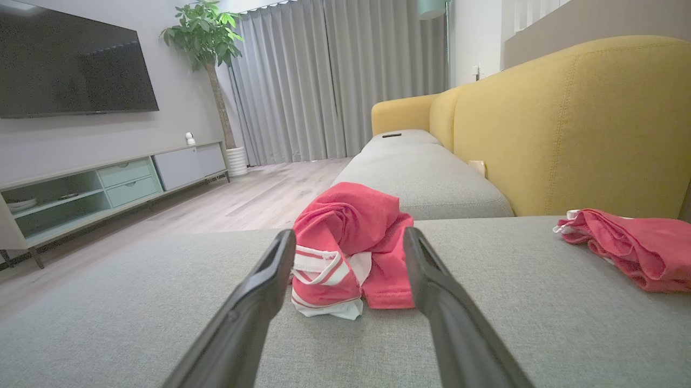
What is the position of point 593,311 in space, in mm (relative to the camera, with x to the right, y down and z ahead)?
(235, 92, 242)

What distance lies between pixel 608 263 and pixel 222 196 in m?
2.742

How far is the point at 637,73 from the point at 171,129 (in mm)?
3482

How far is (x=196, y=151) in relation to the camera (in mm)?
2688

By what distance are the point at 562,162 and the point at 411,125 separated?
95.41 inches

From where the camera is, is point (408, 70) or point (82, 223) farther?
point (408, 70)

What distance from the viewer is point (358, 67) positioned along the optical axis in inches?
139.60

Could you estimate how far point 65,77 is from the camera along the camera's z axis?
5.918 ft

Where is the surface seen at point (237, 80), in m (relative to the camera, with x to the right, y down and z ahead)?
(-1.608, -2.002, 3.904)

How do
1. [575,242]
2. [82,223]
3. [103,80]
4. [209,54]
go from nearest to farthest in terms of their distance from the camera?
[575,242], [82,223], [103,80], [209,54]

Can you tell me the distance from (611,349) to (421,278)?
0.247 metres

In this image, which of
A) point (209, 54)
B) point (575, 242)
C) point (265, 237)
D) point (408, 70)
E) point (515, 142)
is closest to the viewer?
point (575, 242)

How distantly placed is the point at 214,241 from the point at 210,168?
269.7 cm

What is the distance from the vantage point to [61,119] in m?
1.854

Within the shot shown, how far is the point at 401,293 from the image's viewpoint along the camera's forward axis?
26.3 cm

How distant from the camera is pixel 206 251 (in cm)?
48.5

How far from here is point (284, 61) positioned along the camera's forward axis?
368.5 cm

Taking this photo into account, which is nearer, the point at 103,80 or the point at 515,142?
the point at 515,142

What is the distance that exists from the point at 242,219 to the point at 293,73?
2773 millimetres

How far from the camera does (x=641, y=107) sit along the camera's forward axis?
47.2cm

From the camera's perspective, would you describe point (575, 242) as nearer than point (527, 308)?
No

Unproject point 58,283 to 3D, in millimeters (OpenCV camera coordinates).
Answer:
(-1468, 349, 1283)

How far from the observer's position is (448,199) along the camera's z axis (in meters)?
0.697
